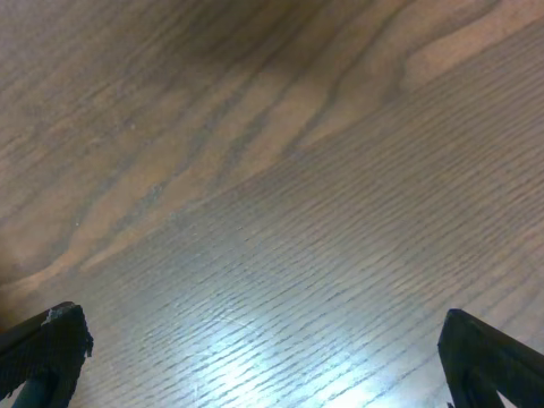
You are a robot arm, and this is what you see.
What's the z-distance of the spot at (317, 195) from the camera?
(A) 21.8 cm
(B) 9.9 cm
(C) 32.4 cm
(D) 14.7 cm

(A)

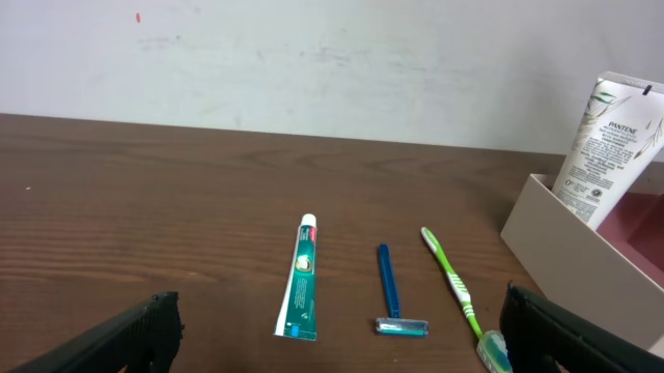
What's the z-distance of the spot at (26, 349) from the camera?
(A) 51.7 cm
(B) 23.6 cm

(B)

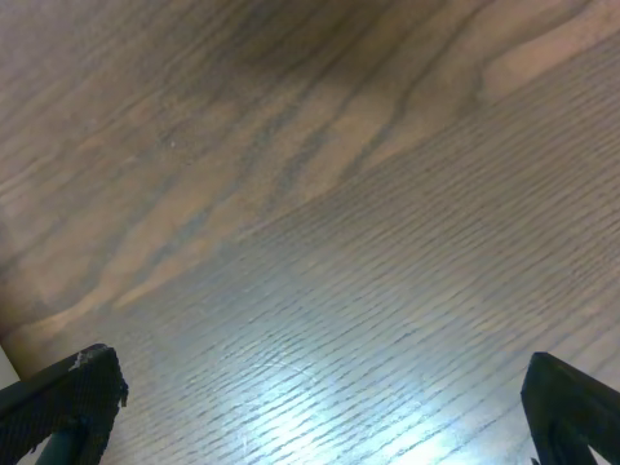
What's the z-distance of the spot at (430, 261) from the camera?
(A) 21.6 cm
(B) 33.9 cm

(A)

